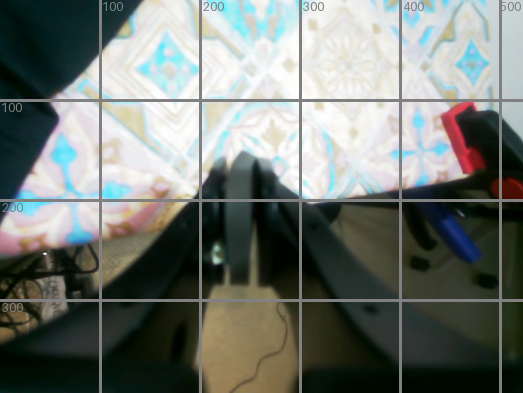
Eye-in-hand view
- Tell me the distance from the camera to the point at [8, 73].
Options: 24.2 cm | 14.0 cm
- 14.0 cm
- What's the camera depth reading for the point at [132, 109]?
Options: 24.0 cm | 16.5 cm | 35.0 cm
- 16.5 cm
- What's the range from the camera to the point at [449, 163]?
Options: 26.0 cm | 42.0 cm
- 26.0 cm
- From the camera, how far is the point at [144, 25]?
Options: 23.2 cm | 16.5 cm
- 16.5 cm
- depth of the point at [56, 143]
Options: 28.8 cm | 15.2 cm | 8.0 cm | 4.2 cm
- 15.2 cm
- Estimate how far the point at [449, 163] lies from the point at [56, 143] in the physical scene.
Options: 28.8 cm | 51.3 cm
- 28.8 cm
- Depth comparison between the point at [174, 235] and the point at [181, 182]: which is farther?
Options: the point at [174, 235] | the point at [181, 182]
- the point at [181, 182]
